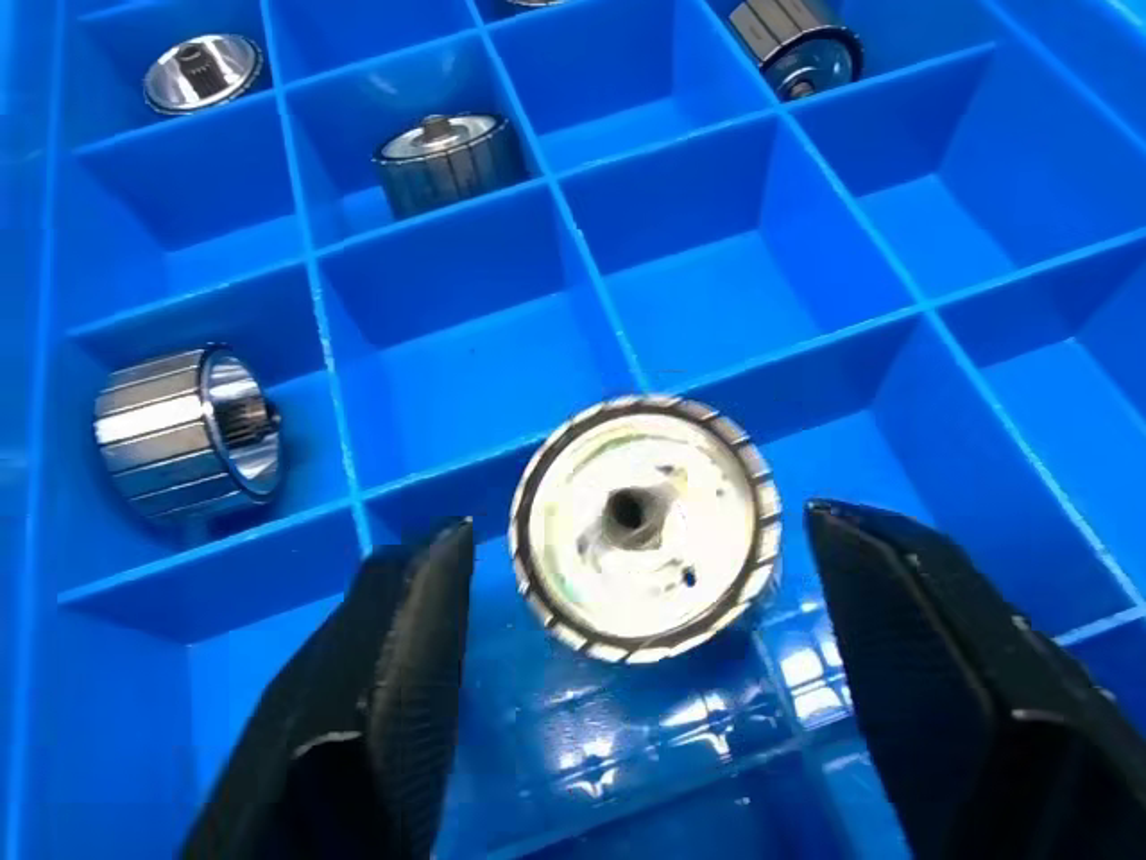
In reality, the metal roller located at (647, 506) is 4.0cm wide.
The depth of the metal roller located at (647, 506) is 10.6cm.
